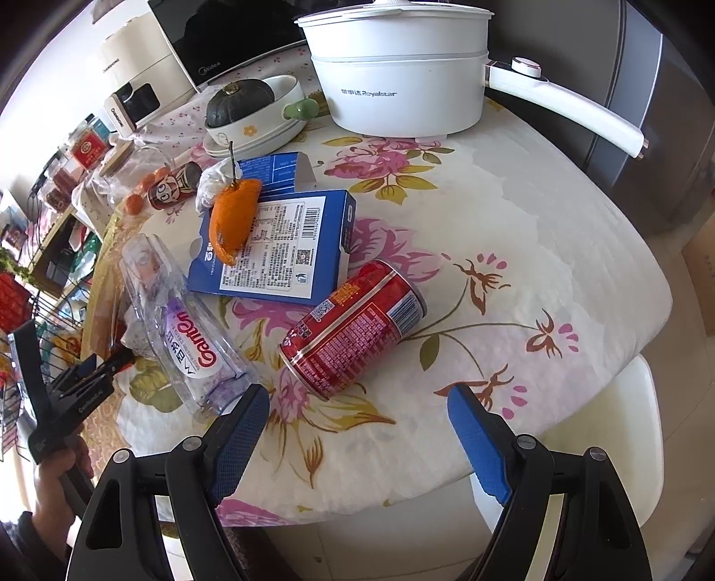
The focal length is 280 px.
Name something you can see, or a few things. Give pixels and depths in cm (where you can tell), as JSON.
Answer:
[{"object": "white pot", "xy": [402, 67]}, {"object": "red can", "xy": [353, 326], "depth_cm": 15.5}, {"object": "dark squash", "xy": [241, 105], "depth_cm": 25.8}, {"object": "blue box", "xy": [277, 242], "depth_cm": 20.4}, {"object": "white chair", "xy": [603, 438]}]

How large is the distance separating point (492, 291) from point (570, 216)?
0.14 m

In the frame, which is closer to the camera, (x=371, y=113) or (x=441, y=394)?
(x=441, y=394)

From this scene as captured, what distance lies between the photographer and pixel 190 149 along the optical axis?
395 millimetres

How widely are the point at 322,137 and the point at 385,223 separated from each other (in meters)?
0.20

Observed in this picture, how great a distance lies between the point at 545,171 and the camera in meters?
0.23

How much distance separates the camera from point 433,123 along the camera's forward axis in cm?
25.0

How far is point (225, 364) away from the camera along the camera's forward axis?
0.16m

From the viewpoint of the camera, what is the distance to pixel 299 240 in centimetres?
19.8

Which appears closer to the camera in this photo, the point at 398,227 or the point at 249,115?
the point at 398,227

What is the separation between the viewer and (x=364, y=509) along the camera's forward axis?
0.16 meters

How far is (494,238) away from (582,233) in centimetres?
10.6

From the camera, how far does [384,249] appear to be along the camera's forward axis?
0.746ft

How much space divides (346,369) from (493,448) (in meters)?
0.10

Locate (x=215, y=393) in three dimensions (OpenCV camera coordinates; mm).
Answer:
(-91, 50, 153)

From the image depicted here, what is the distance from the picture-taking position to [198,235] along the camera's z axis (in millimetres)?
291

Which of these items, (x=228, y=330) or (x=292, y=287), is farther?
(x=228, y=330)

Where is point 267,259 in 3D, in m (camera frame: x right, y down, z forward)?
(-0.072, -0.043, 0.206)
